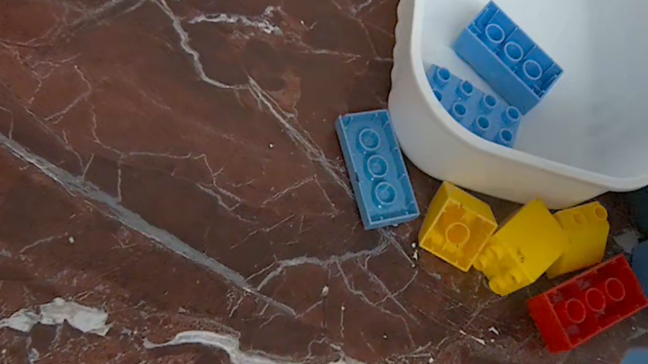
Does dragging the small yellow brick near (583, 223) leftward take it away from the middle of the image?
No
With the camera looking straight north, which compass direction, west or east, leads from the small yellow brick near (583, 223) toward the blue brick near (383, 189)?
West
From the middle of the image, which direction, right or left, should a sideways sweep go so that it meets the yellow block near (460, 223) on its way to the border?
Right
